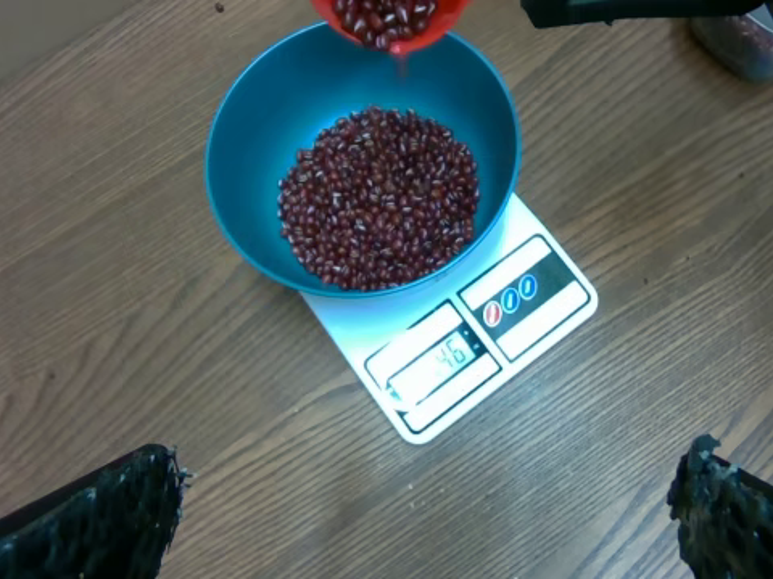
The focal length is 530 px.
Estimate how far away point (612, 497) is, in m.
0.315
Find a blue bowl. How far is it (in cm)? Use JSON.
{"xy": [314, 79], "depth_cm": 32.3}
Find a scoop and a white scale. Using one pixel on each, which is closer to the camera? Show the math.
Scoop: at (422, 42), depth ≈ 22.0 cm
White scale: at (437, 340), depth ≈ 32.9 cm
Comparison: 22.0 < 32.9
Closer to the camera: scoop
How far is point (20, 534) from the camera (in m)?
0.062
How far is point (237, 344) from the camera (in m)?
0.356
